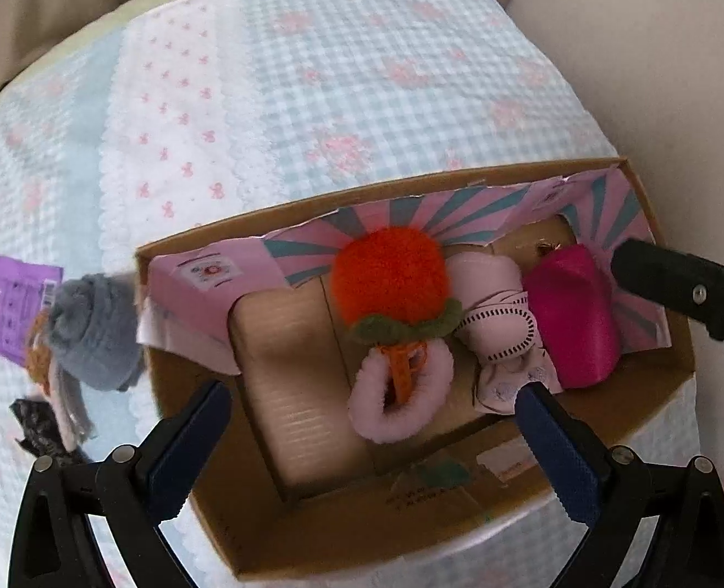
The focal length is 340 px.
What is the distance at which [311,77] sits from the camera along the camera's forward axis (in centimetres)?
26.4

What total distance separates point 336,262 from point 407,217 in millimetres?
48

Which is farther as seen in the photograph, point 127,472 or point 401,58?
point 401,58

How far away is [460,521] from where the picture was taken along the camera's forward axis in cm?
12.4

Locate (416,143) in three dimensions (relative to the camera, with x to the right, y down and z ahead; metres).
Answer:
(0.044, -0.124, 0.257)

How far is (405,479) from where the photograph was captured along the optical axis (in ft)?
0.58

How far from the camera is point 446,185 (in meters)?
0.15

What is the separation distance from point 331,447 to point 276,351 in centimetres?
7.3

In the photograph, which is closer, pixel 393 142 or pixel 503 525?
pixel 503 525

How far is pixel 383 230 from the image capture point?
0.18 m

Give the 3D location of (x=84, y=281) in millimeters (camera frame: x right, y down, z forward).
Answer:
(-174, -8, 159)

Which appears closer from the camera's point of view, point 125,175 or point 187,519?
point 187,519

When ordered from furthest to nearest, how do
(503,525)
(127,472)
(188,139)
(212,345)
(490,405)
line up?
1. (188,139)
2. (490,405)
3. (212,345)
4. (503,525)
5. (127,472)

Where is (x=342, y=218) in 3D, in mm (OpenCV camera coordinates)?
(-9, -36, 159)

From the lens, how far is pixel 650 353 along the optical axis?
179 millimetres

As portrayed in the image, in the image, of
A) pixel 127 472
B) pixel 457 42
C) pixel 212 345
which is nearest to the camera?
pixel 127 472

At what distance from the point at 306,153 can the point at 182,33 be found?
0.26m

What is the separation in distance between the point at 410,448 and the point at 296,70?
0.33 m

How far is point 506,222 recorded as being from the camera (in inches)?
8.06

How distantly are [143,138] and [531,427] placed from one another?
349 mm

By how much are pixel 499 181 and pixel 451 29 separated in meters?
0.29

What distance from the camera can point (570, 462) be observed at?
0.07 meters

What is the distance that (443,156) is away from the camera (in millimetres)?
257
